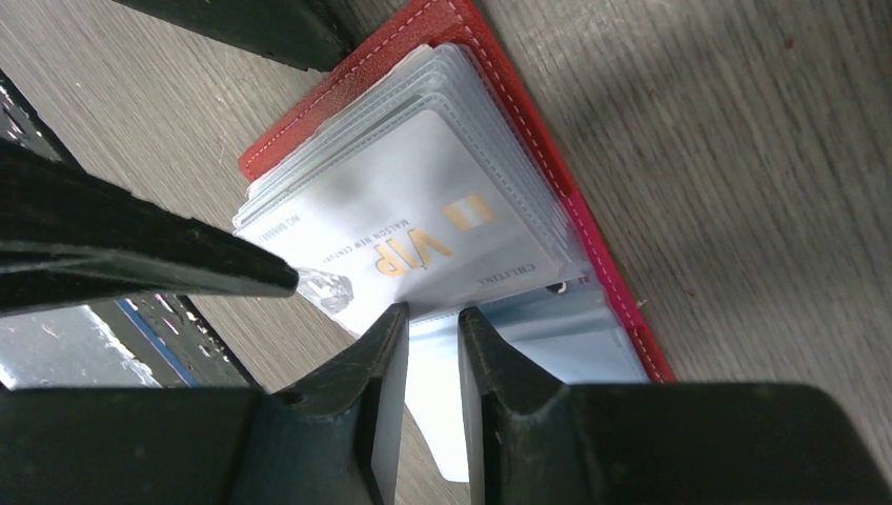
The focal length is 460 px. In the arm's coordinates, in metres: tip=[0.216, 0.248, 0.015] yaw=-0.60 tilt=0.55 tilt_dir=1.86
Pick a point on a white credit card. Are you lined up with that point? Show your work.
White credit card: at (401, 228)
Spot straight below the gripper: (431, 313)
Offset right in the image ≈ -0.002 m
Offset up in the image ≈ 0.037 m
Image right, in the arm's axes = (cos(yaw), sin(yaw)) = (cos(-0.60), sin(-0.60)) = (0.825, -0.565)
Image up, in the arm's axes = (-sin(yaw), cos(yaw)) = (0.565, 0.825)
Move = offset right × image right + offset up × image up = -0.002 × (0.825, -0.565) + 0.037 × (0.565, 0.825) = (0.019, 0.032) m
New position = tip + move = (0.216, 0.248) + (0.019, 0.032) = (0.235, 0.280) m
Distance to move = √(0.019² + 0.032²) = 0.037 m
Lined up (within 0.02 m)? 0.037 ≥ 0.02, so no
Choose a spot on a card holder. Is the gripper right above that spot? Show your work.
Card holder: at (578, 328)
Spot straight below the gripper: (431, 313)
Offset right in the image ≈ 0.046 m
Offset up in the image ≈ 0.010 m, ignoring height (the point only appears below the landing spot because of the viewpoint)
Image right, in the arm's axes = (cos(yaw), sin(yaw)) = (cos(-0.60), sin(-0.60)) = (0.825, -0.565)
Image up, in the arm's axes = (-sin(yaw), cos(yaw)) = (0.565, 0.825)
Move = offset right × image right + offset up × image up = 0.046 × (0.825, -0.565) + 0.010 × (0.565, 0.825) = (0.044, -0.018) m
New position = tip + move = (0.216, 0.248) + (0.044, -0.018) = (0.260, 0.230) m
Distance to move = √(0.044² + (-0.018)²) = 0.048 m
Lined up (within 0.02 m)? 0.048 ≥ 0.02, so no
